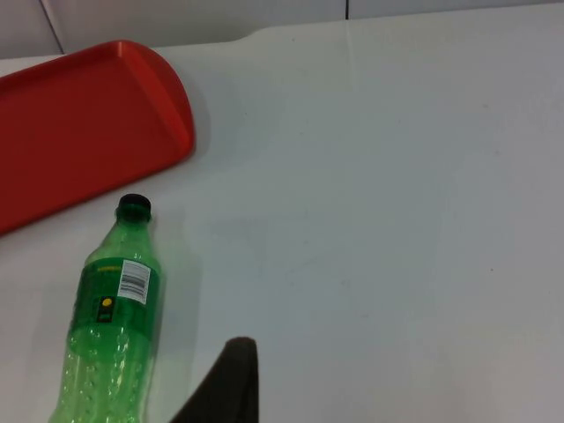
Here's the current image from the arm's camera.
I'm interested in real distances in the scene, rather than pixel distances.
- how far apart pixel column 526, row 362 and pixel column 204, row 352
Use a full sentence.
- Between pixel column 526, row 362 and pixel column 204, row 352, the distance is 246 millimeters.
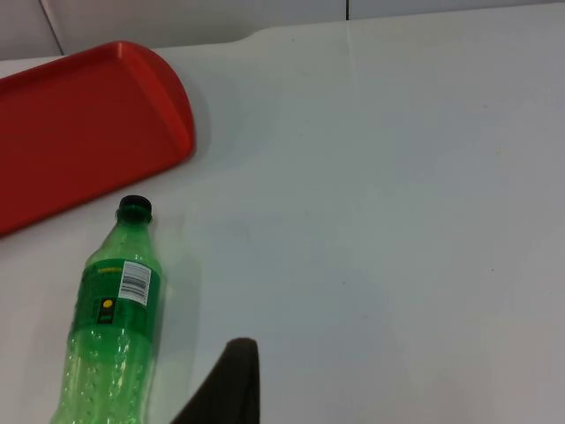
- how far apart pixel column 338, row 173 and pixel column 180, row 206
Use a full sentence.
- Between pixel column 338, row 173 and pixel column 180, row 206, the distance is 163 millimeters.
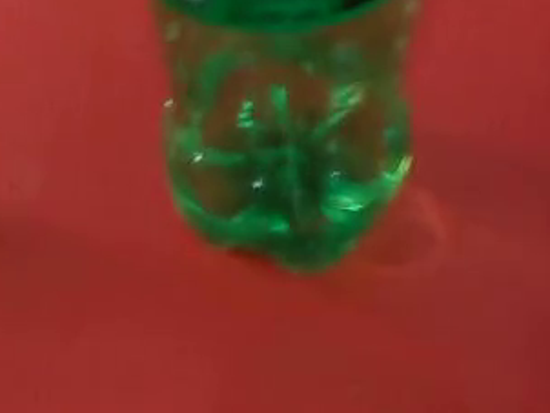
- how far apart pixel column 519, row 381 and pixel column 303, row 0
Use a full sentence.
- Between pixel column 519, row 381 and pixel column 303, row 0, the distance is 114 millimeters.
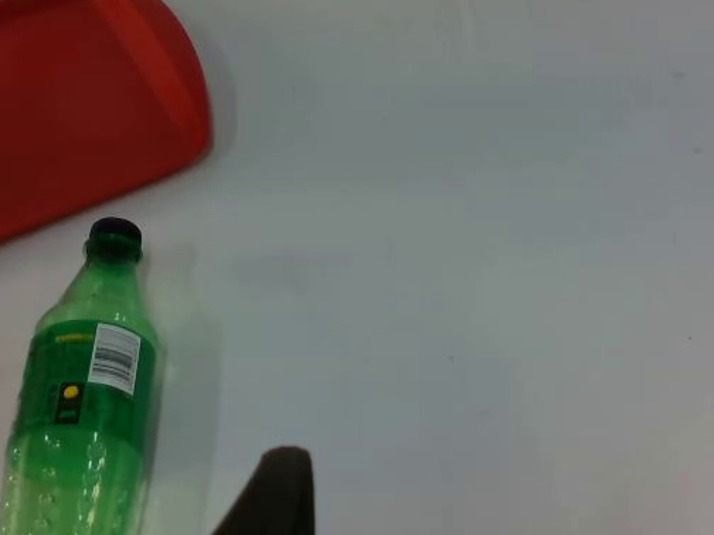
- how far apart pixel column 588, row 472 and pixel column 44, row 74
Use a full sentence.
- Between pixel column 588, row 472 and pixel column 44, row 74, the distance is 476 millimeters.
